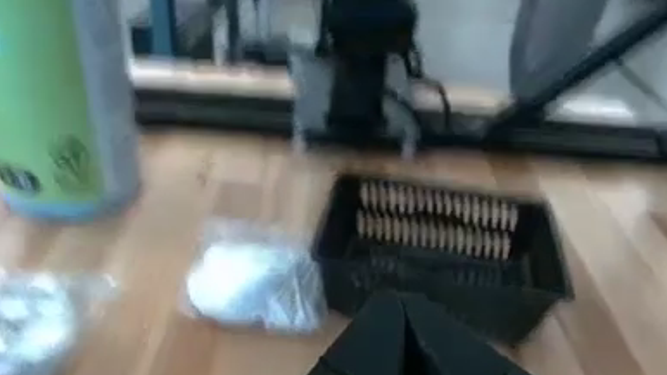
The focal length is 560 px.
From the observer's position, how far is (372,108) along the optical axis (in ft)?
1.87

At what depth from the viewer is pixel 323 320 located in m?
0.36

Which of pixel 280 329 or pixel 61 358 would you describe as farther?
pixel 280 329

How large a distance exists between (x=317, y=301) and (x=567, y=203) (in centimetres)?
28.5

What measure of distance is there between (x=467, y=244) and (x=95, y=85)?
0.961 feet

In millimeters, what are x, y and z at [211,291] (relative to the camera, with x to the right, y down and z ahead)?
(-78, 67, 356)

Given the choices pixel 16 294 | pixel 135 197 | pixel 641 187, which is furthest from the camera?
pixel 641 187

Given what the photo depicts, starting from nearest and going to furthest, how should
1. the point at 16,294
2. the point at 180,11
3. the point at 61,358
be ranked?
the point at 61,358 < the point at 16,294 < the point at 180,11

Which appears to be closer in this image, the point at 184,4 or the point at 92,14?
the point at 92,14

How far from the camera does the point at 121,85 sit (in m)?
0.43

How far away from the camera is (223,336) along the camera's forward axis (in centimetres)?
34.5

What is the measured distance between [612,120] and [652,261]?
24.8cm

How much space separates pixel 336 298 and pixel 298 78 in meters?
0.36

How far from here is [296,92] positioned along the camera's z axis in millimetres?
627

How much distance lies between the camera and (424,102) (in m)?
0.62

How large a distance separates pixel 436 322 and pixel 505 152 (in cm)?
53.4

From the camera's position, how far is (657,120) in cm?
64.4

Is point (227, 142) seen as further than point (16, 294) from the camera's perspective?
Yes

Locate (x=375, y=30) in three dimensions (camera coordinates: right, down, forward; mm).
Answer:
(39, -141, 518)

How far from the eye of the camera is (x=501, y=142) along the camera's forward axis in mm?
584

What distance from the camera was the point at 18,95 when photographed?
38.1cm

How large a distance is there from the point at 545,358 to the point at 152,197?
0.33m

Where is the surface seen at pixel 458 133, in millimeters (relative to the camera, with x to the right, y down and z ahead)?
(129, -54, 578)
